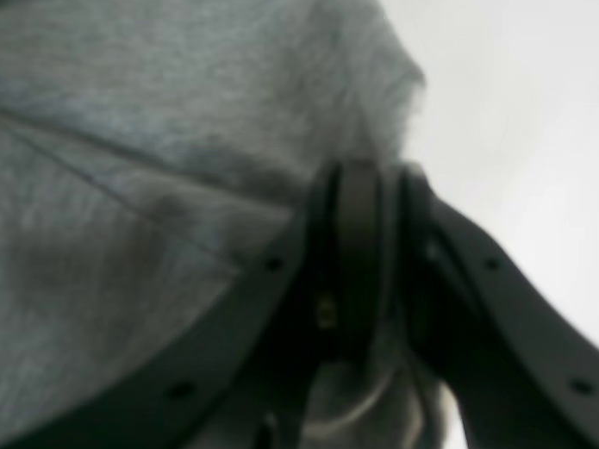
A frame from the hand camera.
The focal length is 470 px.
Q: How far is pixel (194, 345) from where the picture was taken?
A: Depth: 0.070 m.
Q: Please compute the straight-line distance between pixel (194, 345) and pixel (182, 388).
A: Straight line: 0.008 m.
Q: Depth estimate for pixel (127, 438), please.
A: It's roughly 0.056 m from the lens.
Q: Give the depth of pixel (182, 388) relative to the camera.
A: I'd estimate 0.063 m.
